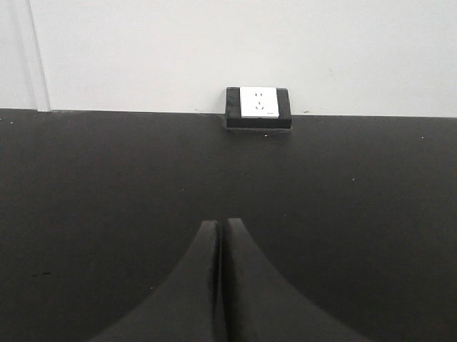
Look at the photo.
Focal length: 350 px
Question: Estimate the wall socket at column 258, row 100's real width, not how big it looks in the image.
Answer: 8.4 cm

Question: How much distance separates the camera from the wall socket at column 258, row 100?
Answer: 80.5 cm

